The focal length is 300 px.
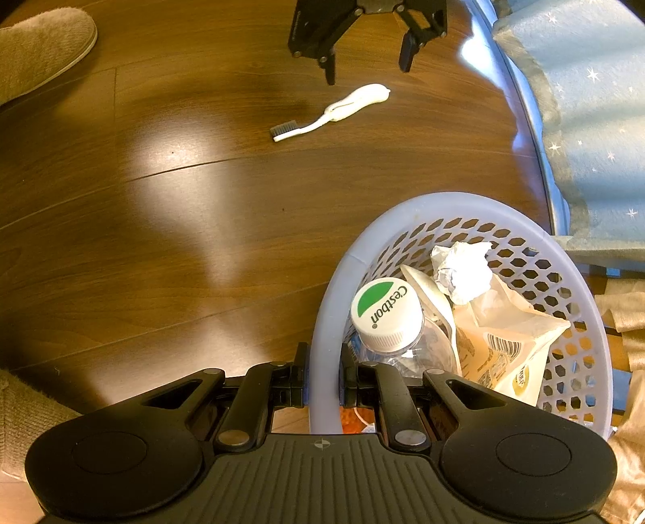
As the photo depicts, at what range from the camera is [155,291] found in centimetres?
23.5

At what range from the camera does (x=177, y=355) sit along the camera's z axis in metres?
0.243

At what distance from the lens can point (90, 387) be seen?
206mm

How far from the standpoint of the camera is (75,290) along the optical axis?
203 mm

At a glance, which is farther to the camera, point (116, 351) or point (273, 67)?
point (273, 67)

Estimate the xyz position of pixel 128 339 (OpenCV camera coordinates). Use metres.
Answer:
(-0.169, 0.052, 0.224)

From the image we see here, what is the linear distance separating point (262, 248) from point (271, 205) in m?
0.042

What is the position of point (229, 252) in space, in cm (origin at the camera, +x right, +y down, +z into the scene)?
(-8.1, -2.5, 26.2)

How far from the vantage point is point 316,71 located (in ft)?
0.958

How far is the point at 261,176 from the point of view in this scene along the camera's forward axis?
27.2cm

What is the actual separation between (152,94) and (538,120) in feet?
2.457

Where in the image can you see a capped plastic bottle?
(387,315)

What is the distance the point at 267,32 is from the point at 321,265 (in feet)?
0.946

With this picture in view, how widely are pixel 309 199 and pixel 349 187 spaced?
1.95 inches

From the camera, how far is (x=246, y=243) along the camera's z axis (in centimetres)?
26.8

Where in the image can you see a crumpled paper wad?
(464, 270)

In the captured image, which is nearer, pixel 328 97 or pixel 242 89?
pixel 242 89

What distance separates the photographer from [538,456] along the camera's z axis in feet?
0.138

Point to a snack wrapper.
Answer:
(508, 335)

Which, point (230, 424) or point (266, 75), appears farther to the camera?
point (266, 75)
